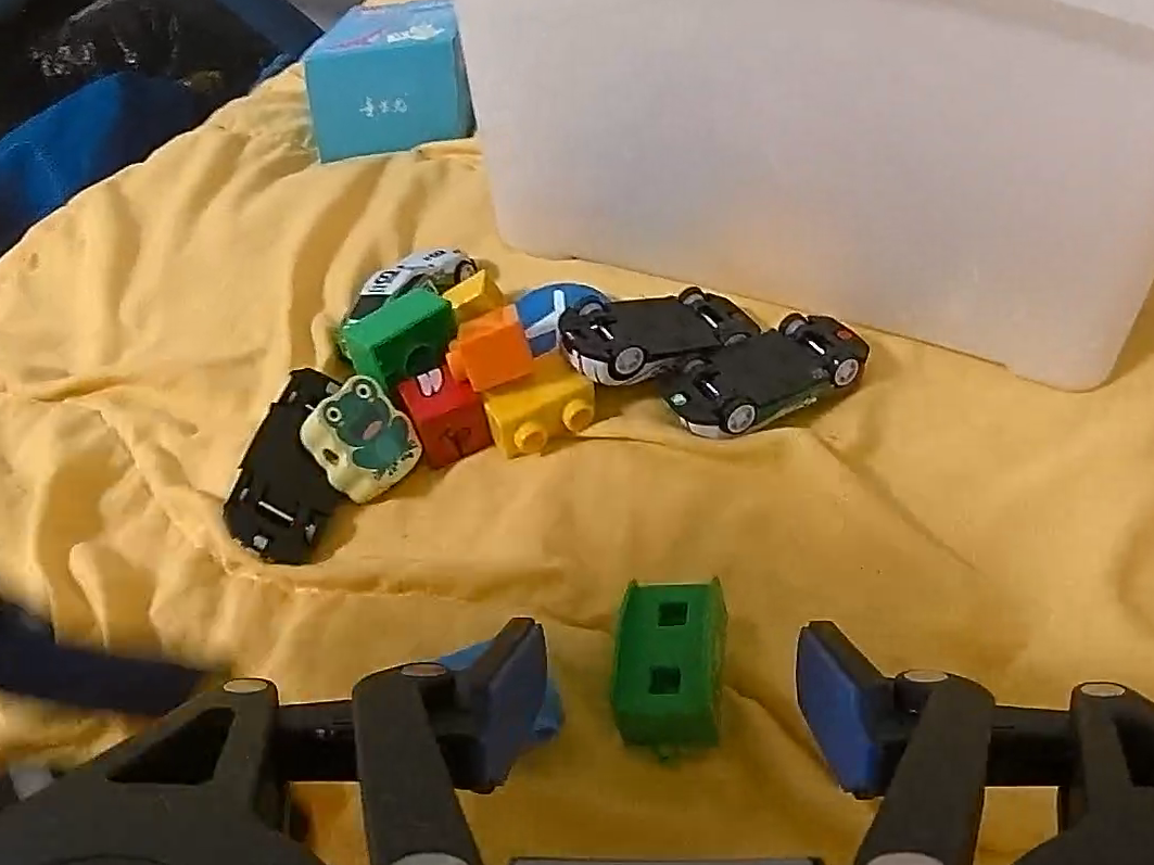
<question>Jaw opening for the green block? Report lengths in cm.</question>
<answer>Best guess: 2.3 cm.</answer>
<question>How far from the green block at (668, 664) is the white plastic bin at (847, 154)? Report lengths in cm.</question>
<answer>It's about 15.3 cm.</answer>
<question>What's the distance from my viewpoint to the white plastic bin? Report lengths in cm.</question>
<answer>It's roughly 22.4 cm from the lens.</answer>
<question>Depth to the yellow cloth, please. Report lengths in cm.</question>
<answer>20.0 cm or so.</answer>
